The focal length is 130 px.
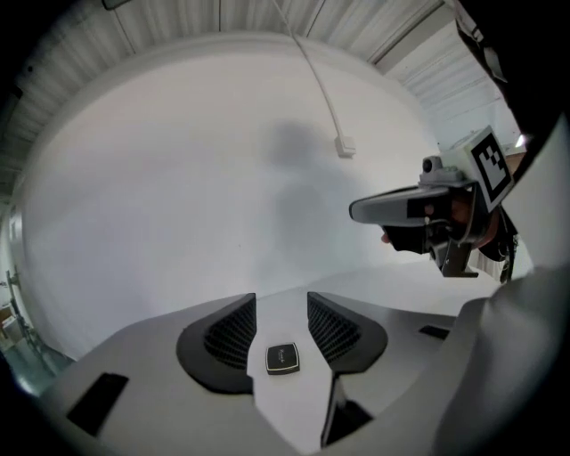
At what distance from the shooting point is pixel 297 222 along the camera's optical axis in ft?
1.68

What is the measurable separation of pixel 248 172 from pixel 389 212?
457 mm

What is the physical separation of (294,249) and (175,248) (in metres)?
0.44

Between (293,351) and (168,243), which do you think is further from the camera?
(168,243)

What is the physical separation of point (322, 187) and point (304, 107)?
0.40 meters

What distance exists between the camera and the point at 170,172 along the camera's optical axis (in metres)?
0.39

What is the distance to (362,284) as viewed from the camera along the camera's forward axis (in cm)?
49.1

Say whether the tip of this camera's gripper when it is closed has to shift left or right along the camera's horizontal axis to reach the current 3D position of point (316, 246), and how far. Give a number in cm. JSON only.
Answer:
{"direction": "right", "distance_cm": 12.7}

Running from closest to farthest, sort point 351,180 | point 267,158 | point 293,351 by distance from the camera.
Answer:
point 293,351 → point 267,158 → point 351,180

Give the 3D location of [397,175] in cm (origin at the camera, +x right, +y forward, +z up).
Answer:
(70.1, 64.7, 32.8)

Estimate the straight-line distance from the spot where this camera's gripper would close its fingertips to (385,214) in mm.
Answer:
119

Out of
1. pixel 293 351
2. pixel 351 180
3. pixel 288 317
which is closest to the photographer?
pixel 293 351

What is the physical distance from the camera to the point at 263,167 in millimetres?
470

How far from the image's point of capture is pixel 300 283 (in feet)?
1.74

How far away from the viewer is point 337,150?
53.4 cm

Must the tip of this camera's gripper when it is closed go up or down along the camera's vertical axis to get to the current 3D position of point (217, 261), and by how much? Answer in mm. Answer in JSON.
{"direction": "down", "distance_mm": 63}

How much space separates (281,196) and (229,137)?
1.012 feet

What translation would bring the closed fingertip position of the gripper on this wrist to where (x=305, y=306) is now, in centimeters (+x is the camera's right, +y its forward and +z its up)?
(6.8, 32.1, -22.1)

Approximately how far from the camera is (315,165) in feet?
1.70

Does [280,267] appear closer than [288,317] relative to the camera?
No

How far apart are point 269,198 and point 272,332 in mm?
439

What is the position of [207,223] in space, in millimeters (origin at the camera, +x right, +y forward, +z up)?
(-268, 432, 21)

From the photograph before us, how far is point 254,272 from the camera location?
0.48m

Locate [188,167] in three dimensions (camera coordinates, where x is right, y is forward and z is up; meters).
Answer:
(-0.347, 0.404, 0.224)

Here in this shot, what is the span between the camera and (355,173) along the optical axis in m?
0.57

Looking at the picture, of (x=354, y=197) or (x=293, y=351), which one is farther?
(x=354, y=197)

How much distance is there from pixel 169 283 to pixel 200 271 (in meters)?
0.15
